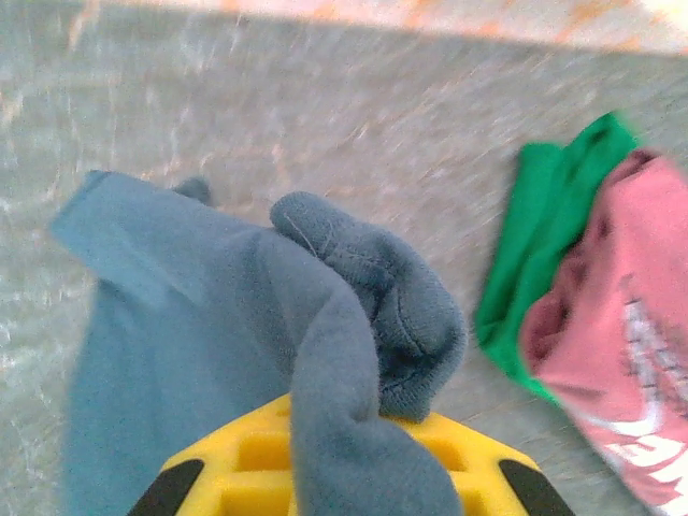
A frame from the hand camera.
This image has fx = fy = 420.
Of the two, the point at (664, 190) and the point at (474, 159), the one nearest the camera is the point at (664, 190).
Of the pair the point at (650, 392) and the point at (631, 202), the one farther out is the point at (631, 202).
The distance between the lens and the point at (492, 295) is 0.295m.
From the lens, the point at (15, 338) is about 0.241m away.
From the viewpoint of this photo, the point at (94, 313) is 0.249m away.
